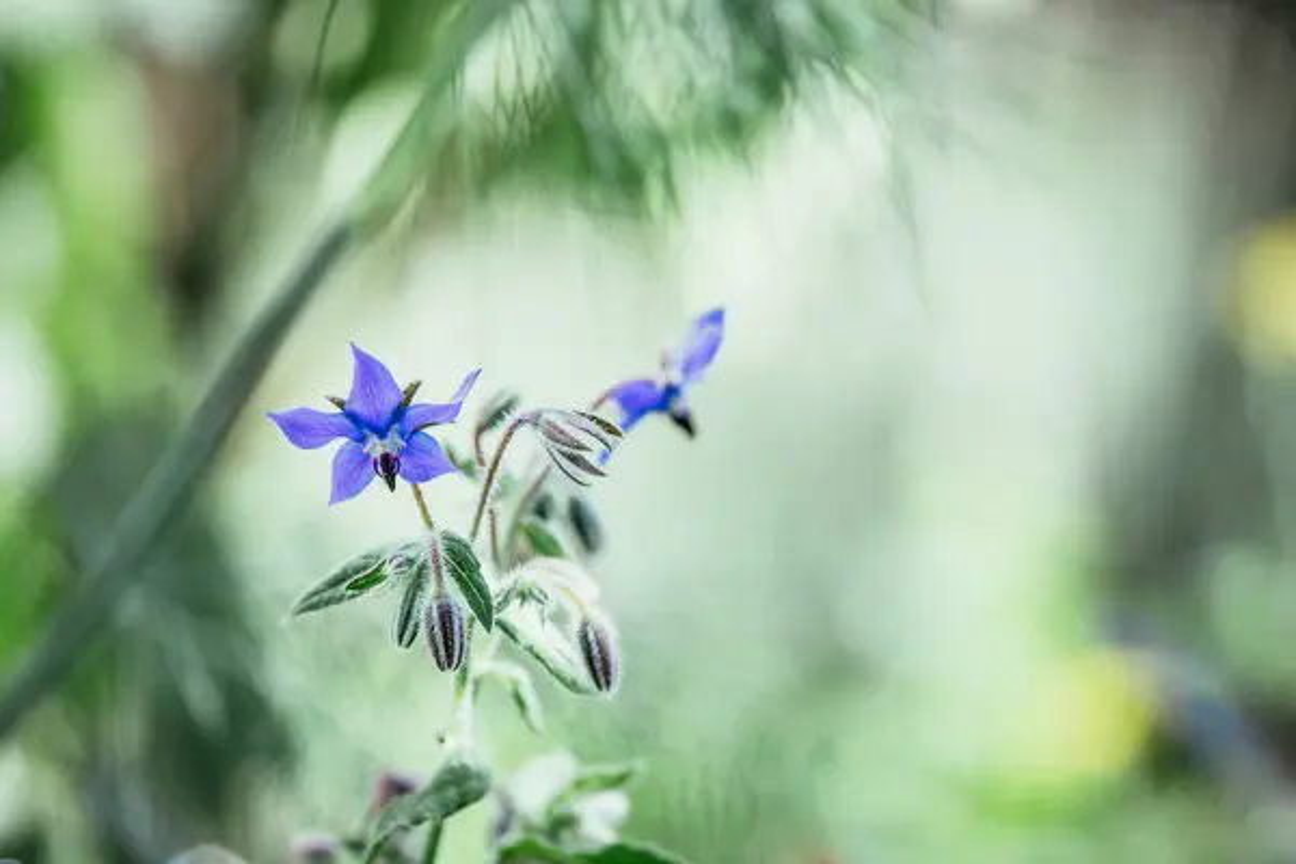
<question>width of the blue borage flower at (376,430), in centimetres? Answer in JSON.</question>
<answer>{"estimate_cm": 2.1}</answer>
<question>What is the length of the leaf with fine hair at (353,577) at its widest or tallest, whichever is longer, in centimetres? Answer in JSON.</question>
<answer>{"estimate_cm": 1.8}</answer>
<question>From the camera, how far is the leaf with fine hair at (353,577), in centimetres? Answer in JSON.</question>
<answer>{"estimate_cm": 28.7}</answer>
